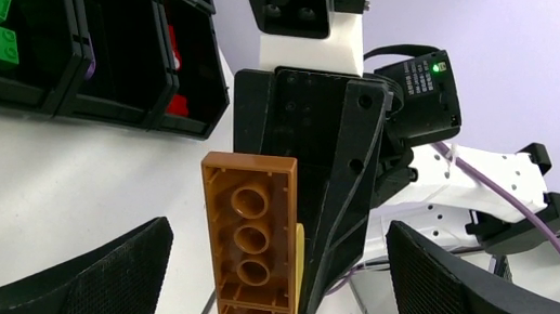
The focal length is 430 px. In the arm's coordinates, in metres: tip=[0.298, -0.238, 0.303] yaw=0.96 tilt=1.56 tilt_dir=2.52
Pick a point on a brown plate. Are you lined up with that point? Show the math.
Brown plate: at (254, 276)
Where the gripper would land if lowered vertically: (274, 226)
Offset right in the picture ≈ 0.019 m (as if seen from straight overhead; perspective puts the point's pixel left of the landing spot)
Offset up in the picture ≈ -0.006 m
Picture right, in the arm's axes = (cos(yaw), sin(yaw)) = (cos(0.96), sin(0.96)) = (0.574, 0.819)
Picture up, in the arm's axes = (-sin(yaw), cos(yaw)) = (-0.819, 0.574)
Move = offset right × picture right + offset up × picture up = 0.019 × (0.574, 0.819) + (-0.006) × (-0.819, 0.574) = (0.016, 0.012) m
Goal = tip + move = (0.298, -0.238) + (0.016, 0.012) = (0.314, -0.226) m
Distance to move = √(0.016² + 0.012²) = 0.02000 m
Lined up (within 0.02 m)? 0.02000 ≥ 0.02, so no
